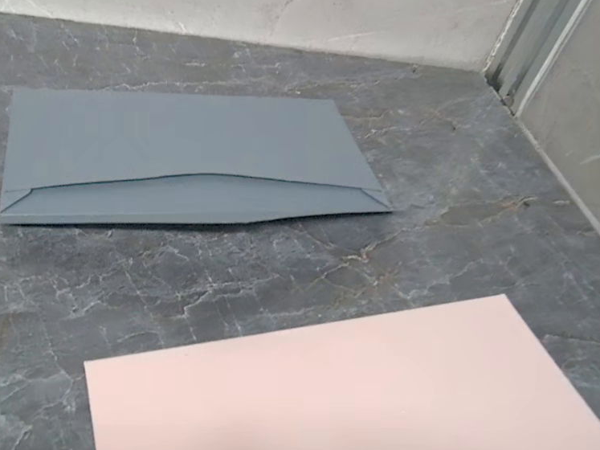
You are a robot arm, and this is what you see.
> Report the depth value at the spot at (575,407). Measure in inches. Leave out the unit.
10.3
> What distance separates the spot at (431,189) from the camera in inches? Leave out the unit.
14.1
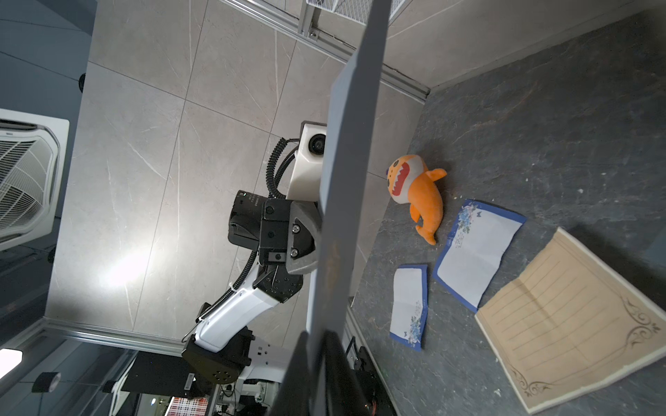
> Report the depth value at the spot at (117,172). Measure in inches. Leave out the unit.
25.9
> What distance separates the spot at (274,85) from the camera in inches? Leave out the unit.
27.0
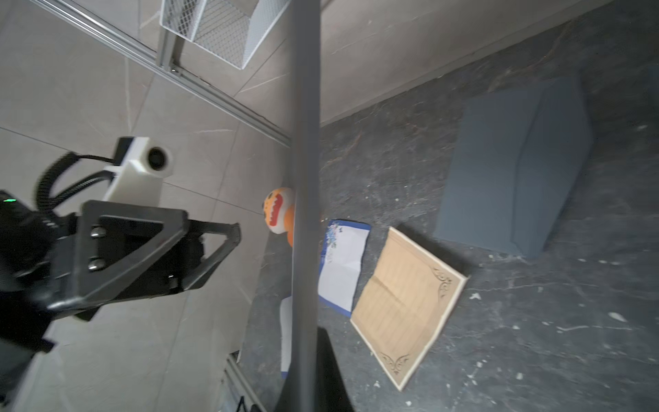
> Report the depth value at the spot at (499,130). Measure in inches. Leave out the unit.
12.8
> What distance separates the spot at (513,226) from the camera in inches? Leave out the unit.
11.3
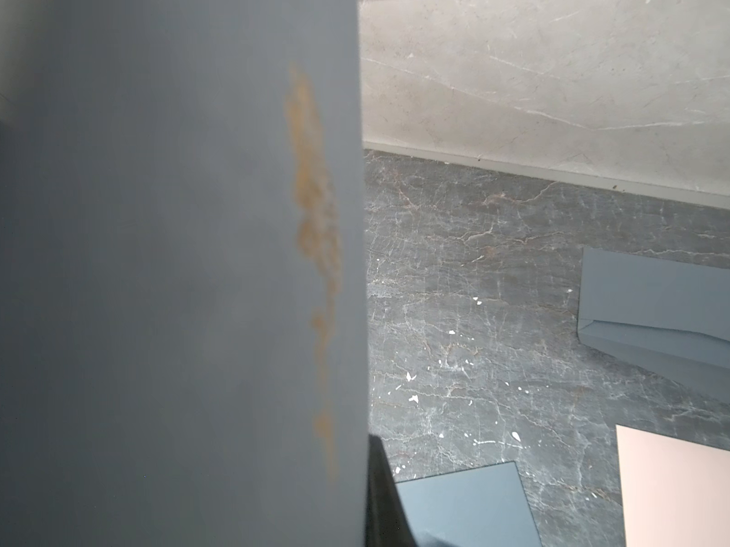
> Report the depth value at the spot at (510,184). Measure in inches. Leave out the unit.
18.3
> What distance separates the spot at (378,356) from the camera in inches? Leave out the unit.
15.7
